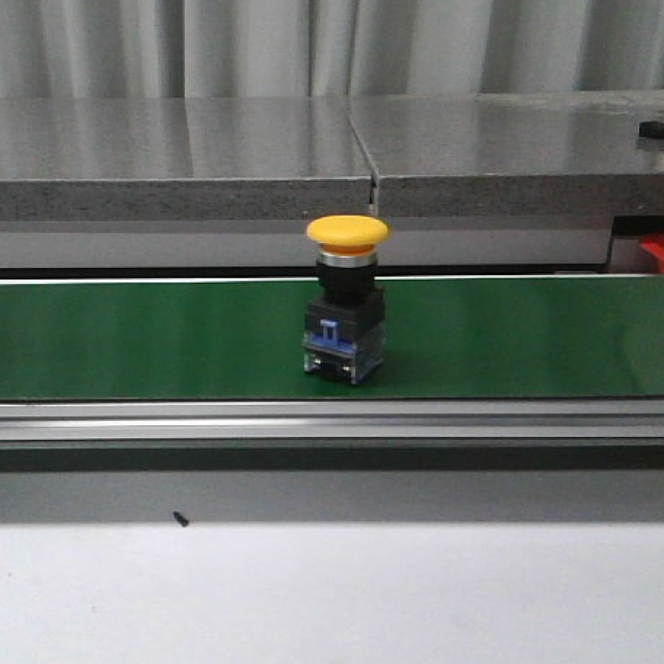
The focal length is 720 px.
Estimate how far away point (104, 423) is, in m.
0.349
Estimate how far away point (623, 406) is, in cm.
33.9
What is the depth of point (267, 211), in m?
0.656
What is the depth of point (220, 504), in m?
0.374
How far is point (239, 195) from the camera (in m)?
0.647
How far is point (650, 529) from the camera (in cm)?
35.0
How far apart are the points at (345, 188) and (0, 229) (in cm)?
33.0
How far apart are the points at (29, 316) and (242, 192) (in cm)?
27.7
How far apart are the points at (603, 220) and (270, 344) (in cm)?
43.0
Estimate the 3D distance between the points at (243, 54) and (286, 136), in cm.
16.0
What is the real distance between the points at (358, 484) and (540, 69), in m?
1.114
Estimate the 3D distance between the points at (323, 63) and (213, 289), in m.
0.856
